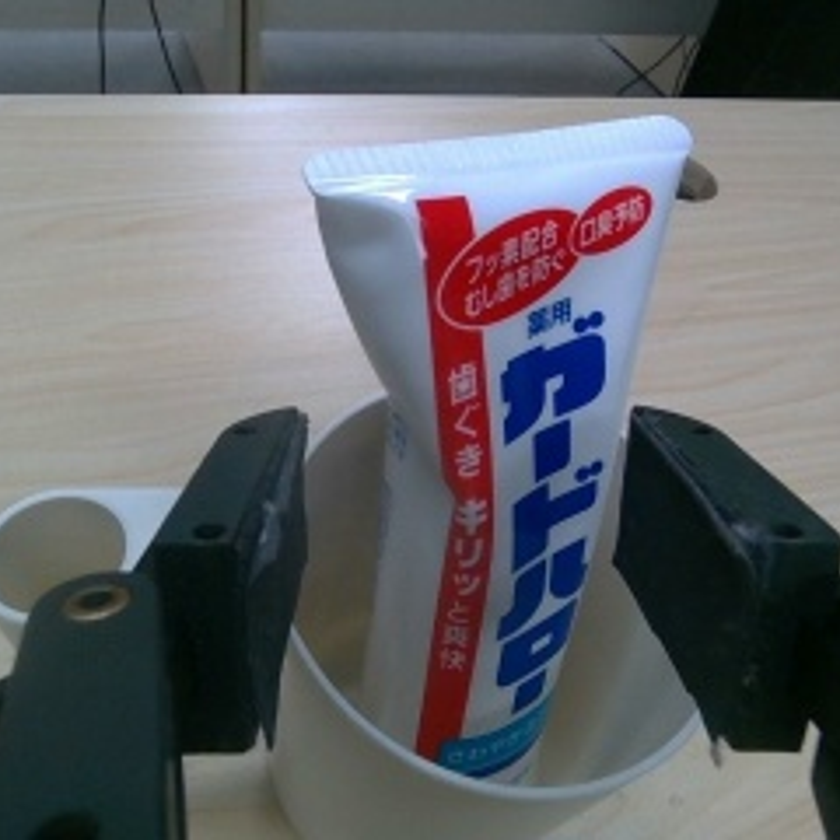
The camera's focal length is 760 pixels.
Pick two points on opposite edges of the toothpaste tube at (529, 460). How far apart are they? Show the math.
Actual size ~ 8.5 cm
Edge pixels: (496, 137), (553, 680)
Apparent size = sqrt((553 - 496)**2 + (680 - 137)**2) = 546 px
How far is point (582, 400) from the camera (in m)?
0.106
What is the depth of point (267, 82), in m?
1.360
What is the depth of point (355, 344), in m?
0.287
